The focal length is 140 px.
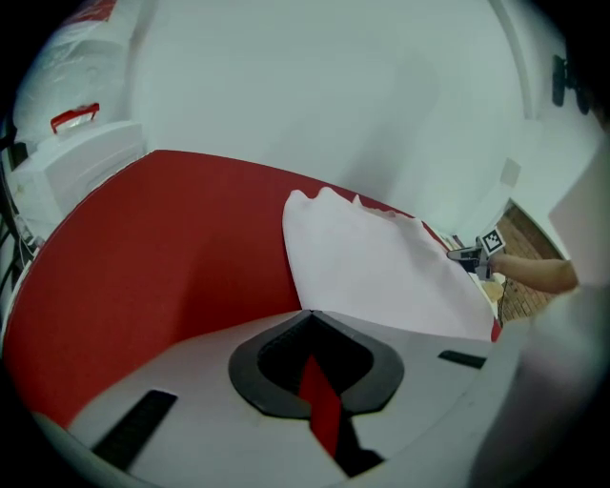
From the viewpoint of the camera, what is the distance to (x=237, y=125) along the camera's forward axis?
11.04 inches

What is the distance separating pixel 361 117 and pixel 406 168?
276mm

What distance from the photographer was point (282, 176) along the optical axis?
32.5 centimetres

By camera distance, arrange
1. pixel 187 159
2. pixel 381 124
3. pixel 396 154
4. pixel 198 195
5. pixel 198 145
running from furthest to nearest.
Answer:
pixel 396 154 → pixel 381 124 → pixel 198 145 → pixel 187 159 → pixel 198 195

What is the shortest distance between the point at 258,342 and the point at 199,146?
0.457 meters

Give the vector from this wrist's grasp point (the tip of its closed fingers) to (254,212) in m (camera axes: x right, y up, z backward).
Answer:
(-0.084, 0.095, -0.083)

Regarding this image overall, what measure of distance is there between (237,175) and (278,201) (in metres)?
0.108

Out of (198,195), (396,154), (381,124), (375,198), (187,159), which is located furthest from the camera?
(375,198)

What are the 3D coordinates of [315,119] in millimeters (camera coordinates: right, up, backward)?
(21, 321, -311)

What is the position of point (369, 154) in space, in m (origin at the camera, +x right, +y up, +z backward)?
(0.199, 0.283, -0.406)

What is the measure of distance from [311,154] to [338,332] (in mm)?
429

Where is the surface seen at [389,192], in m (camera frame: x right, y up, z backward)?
(0.332, 0.203, -0.525)

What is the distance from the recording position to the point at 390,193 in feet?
1.737

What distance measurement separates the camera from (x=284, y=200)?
0.804ft

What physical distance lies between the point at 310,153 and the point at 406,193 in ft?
1.520

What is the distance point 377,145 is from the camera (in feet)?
1.264

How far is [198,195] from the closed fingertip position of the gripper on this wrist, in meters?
0.210

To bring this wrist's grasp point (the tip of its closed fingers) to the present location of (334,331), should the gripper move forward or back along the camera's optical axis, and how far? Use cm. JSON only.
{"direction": "back", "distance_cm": 3.3}

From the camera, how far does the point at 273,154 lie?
0.356 m

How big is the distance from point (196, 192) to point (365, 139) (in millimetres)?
458

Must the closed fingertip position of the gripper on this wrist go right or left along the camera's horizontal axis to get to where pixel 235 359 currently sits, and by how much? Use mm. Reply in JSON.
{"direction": "left", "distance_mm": 39}

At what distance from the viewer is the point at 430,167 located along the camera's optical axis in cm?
46.6

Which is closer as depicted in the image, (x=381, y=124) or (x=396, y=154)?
(x=381, y=124)

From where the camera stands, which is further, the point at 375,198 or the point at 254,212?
the point at 375,198

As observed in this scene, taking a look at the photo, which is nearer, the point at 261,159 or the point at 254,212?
the point at 254,212

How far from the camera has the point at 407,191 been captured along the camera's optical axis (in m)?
0.537

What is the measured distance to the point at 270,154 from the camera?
1.163ft
